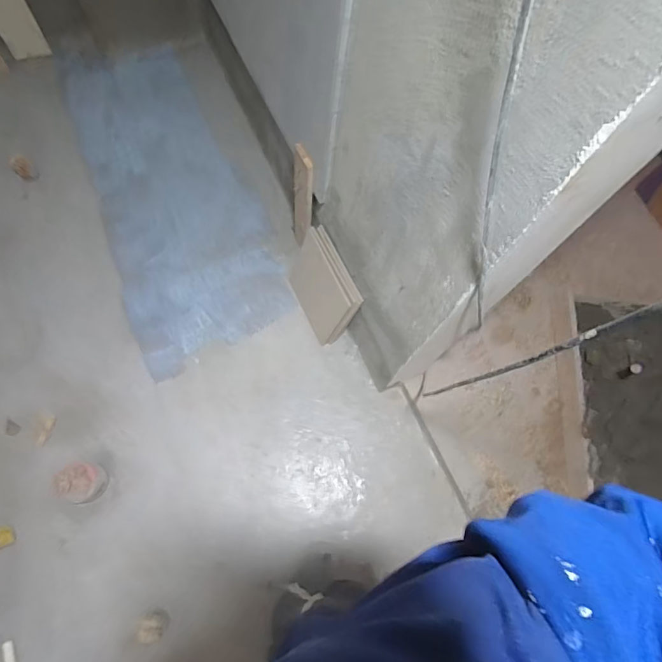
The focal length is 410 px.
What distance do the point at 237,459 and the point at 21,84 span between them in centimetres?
195.7

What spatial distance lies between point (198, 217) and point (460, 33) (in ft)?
4.30

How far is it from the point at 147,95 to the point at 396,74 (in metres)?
1.64

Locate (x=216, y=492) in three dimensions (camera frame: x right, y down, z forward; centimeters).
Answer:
(-36.8, 52.1, 132.5)

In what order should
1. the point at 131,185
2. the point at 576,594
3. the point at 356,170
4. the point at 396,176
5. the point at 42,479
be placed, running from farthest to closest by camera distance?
the point at 131,185
the point at 42,479
the point at 356,170
the point at 396,176
the point at 576,594

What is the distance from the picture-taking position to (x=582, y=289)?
1.62 m

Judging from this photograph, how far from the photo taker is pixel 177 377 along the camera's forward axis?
1428mm

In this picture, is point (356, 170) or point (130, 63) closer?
point (356, 170)

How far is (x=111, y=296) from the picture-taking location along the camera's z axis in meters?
1.51

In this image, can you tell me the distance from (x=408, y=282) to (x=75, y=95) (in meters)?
1.92

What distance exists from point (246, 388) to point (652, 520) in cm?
133.5

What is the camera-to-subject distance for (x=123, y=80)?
1.90 metres

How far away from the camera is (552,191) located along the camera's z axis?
50.0 cm

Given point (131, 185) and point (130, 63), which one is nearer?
point (131, 185)

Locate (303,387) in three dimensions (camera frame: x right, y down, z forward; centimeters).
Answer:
(-9.8, 19.9, 145.5)

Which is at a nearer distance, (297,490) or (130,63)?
(297,490)

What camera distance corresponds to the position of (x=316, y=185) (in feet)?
4.10

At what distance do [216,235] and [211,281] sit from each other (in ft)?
0.66

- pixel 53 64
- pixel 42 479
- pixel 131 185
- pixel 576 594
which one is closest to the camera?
pixel 576 594

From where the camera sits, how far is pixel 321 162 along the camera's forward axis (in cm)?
114.1

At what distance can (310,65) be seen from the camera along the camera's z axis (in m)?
0.94

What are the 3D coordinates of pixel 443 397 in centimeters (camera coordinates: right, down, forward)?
(38.7, 22.9, 141.7)

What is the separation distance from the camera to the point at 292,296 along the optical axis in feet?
5.27
